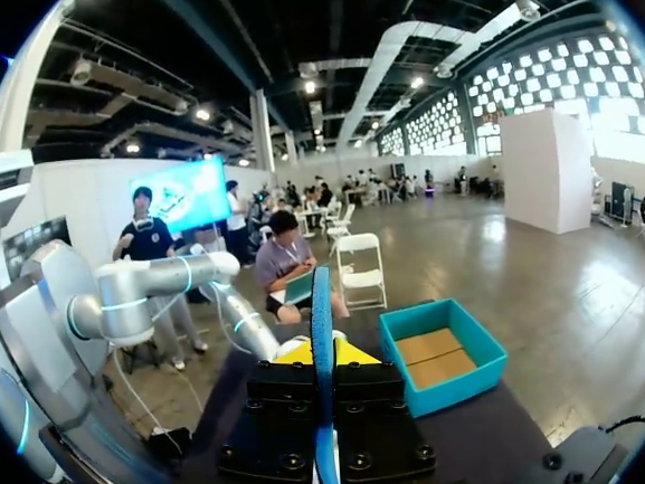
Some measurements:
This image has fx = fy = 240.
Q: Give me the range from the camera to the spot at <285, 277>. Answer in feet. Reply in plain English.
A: Roughly 5.9 feet from the viewpoint.
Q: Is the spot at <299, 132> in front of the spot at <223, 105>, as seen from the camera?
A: No.
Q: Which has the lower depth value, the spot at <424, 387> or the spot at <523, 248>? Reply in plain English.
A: The spot at <424, 387>, I think.
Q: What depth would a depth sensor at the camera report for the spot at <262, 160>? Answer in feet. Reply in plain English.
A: Estimated at 21.1 feet.
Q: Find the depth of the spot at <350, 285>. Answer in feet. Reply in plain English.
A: Around 6.9 feet.
